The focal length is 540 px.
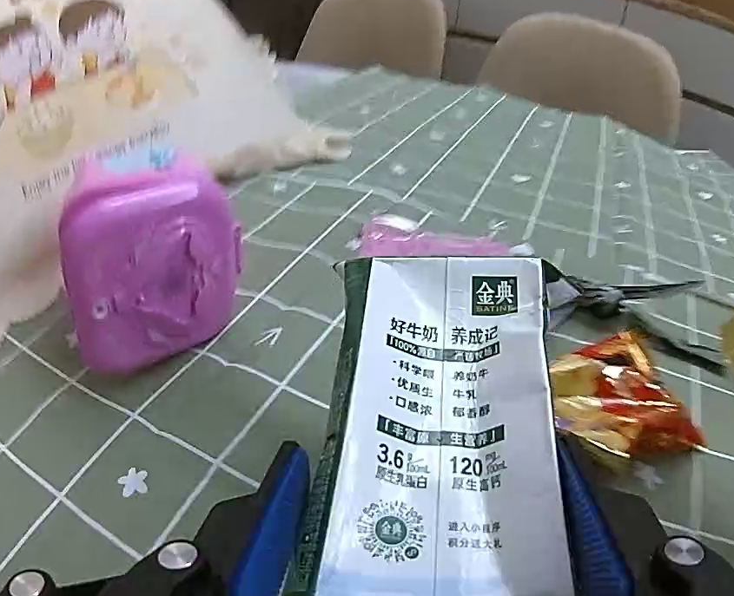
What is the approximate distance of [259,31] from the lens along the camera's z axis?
1579mm

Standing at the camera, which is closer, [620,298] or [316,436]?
[316,436]

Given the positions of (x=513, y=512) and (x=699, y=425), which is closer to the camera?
(x=513, y=512)

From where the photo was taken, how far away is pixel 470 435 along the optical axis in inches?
4.63

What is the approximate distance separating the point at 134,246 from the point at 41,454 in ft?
0.326

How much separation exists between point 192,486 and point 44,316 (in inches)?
6.05

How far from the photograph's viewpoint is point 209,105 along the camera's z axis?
374 mm

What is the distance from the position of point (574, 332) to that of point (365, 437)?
193 mm

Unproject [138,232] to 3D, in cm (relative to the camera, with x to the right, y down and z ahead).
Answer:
(-9.2, -2.7, 20.0)

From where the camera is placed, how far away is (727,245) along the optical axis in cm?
37.8

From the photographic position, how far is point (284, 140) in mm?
424

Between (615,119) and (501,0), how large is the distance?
510 mm

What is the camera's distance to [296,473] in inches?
4.29

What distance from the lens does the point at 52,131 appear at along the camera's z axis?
28.9 cm

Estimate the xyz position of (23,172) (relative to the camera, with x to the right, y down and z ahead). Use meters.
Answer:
(-0.215, -0.079, 0.275)

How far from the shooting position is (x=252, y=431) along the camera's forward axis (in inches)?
8.37

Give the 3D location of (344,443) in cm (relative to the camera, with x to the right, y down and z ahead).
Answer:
(-0.5, 3.2, 11.5)

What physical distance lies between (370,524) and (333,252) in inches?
9.19

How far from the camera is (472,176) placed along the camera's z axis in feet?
1.420

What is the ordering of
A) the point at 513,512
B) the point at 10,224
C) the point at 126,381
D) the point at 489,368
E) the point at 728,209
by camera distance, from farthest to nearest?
the point at 728,209, the point at 10,224, the point at 126,381, the point at 489,368, the point at 513,512

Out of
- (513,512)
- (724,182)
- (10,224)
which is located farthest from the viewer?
(724,182)

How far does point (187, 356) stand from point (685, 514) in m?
0.236

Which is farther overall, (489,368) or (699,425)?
(699,425)
